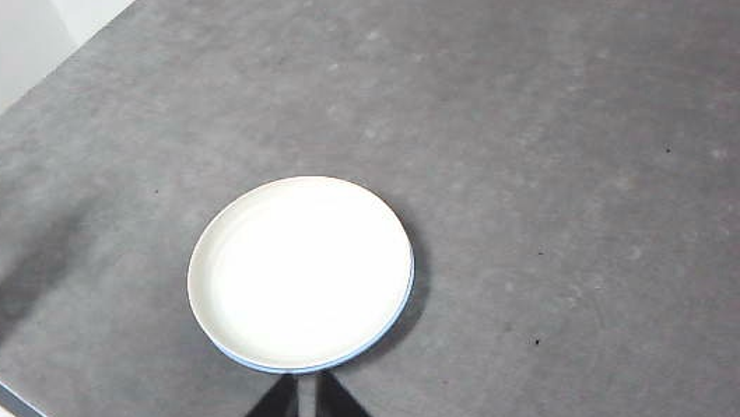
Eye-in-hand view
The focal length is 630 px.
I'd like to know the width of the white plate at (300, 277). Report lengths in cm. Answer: ~20.1 centimetres
